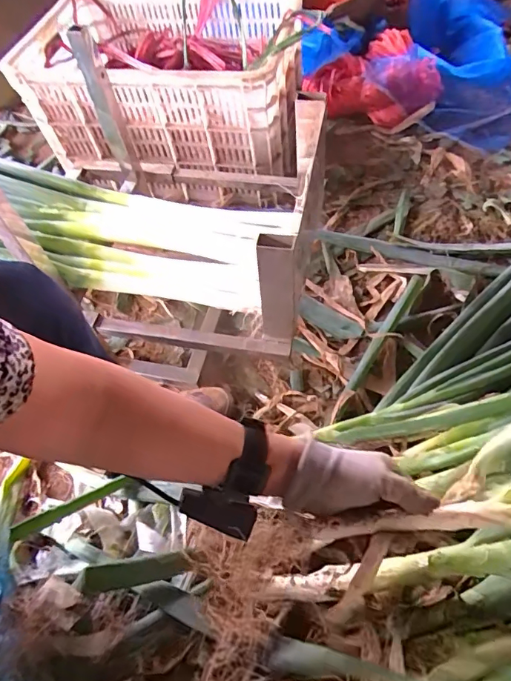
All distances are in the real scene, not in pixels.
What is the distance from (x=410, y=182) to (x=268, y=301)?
58.9 cm

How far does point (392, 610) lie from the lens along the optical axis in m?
0.50

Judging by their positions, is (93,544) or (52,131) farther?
(52,131)

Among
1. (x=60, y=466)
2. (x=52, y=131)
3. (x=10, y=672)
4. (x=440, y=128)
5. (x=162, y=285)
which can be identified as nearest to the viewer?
(x=10, y=672)

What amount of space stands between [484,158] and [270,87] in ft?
1.73

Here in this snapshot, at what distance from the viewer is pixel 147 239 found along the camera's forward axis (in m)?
0.70

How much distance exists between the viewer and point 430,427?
0.61 m

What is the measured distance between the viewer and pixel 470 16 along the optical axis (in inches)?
44.35

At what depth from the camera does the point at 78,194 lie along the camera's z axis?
2.390ft

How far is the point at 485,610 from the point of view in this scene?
0.47 metres

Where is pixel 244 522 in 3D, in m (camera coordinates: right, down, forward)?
(-0.010, 0.164, 0.430)

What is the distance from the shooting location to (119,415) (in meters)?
0.35

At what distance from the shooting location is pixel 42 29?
89.7cm

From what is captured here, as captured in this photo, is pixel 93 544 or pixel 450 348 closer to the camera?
pixel 93 544

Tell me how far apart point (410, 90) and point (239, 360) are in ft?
2.31

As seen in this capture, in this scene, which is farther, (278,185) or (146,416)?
(278,185)

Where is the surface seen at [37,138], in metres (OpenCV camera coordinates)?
(-0.578, -0.538, 1.245)

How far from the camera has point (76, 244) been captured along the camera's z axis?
0.68 m

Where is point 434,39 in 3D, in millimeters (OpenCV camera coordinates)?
(488, -818, 1241)

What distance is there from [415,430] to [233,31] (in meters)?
0.85

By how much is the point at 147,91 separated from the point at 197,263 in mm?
362

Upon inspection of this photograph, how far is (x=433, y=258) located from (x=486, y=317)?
0.481 feet

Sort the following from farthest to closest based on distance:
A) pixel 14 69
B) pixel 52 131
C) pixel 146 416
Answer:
pixel 52 131 → pixel 14 69 → pixel 146 416
